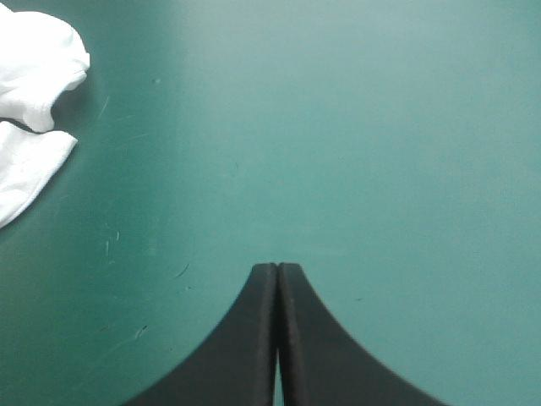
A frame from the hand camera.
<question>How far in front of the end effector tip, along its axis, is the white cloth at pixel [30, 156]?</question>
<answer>141 mm</answer>
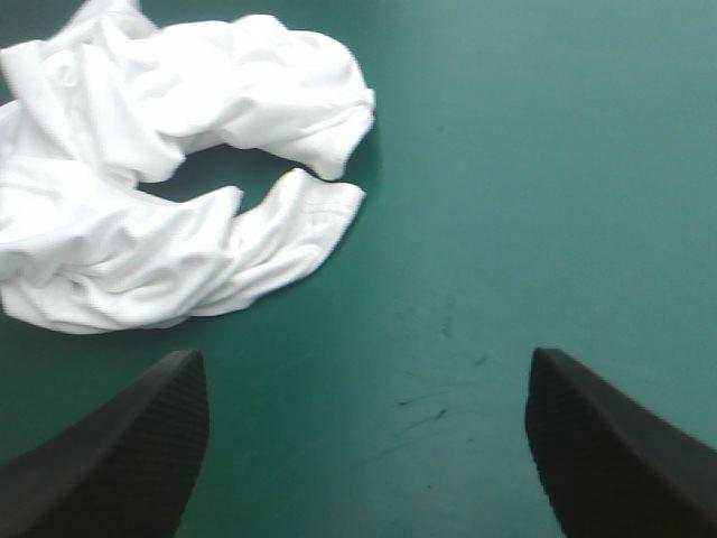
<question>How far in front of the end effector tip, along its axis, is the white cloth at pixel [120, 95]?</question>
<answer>239 mm</answer>
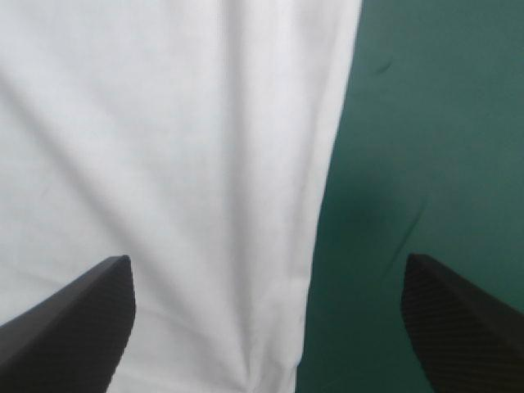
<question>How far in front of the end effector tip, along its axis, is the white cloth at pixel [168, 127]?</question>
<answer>93 mm</answer>
